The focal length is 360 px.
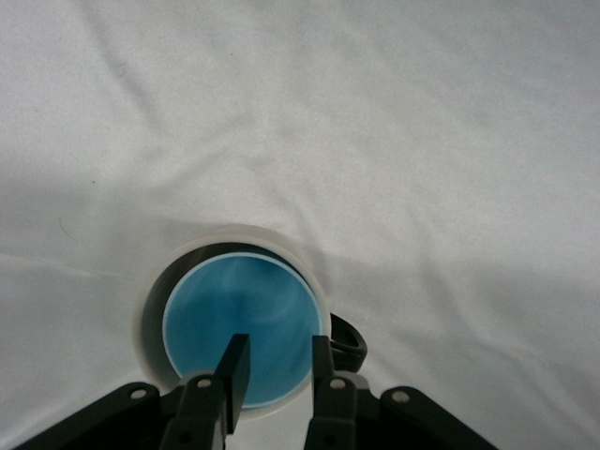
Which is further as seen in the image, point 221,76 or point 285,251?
point 221,76

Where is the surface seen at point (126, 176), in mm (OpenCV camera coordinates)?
(-119, -35, 243)

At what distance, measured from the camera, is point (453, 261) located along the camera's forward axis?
0.873 ft

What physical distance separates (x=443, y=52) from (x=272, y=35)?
4.67 inches

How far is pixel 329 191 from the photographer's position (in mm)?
254

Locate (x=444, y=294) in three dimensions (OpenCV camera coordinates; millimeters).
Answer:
(105, 49, 268)

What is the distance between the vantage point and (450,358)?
27.3 cm

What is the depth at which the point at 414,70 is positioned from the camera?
0.250m

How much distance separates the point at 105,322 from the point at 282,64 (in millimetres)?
215

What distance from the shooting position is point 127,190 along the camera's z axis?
244mm

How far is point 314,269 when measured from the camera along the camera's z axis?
0.848 ft

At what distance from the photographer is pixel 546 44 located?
0.835 feet

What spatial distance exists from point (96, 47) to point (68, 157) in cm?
7.4

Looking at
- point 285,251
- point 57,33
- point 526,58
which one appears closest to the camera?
point 285,251

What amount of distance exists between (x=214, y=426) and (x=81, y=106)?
0.231m

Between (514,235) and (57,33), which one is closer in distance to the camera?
(57,33)

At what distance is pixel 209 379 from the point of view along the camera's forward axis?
119 mm
